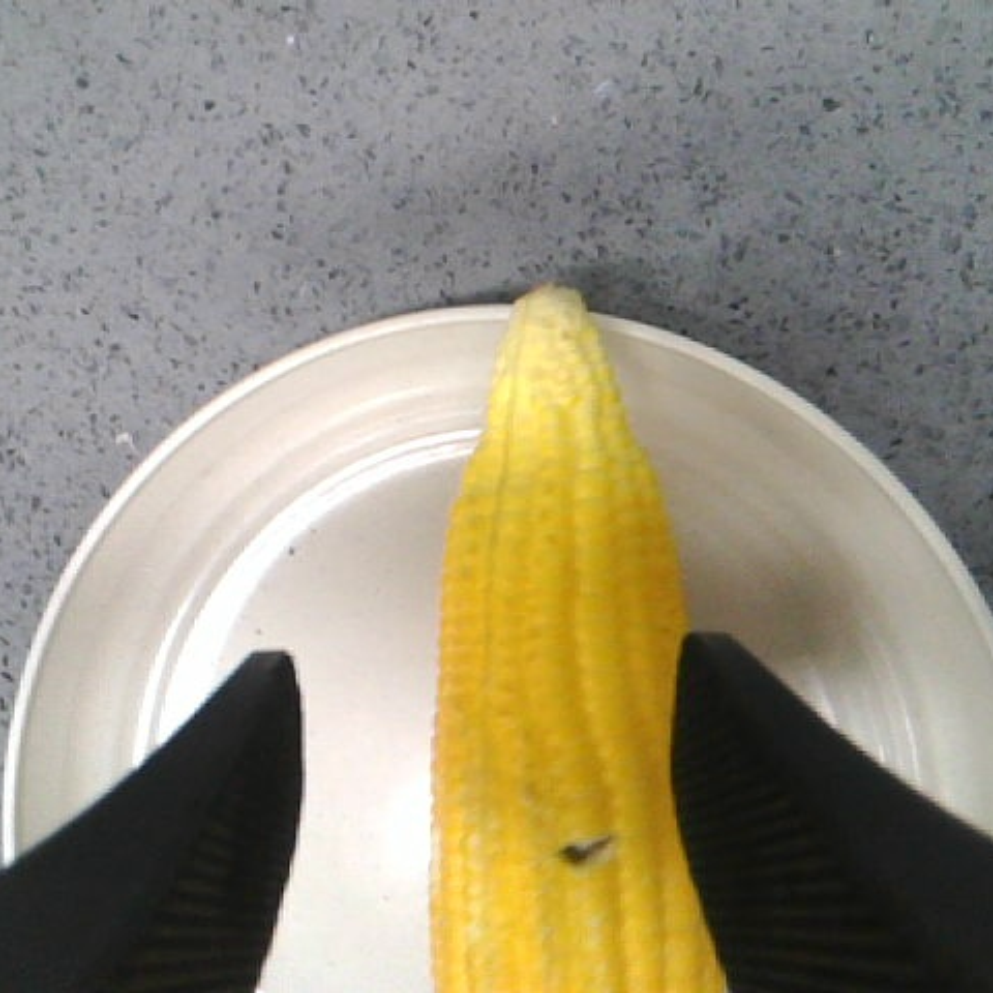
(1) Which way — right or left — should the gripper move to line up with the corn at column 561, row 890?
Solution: right
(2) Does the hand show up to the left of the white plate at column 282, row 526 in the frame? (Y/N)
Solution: N
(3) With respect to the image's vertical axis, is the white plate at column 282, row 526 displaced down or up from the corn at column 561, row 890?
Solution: up
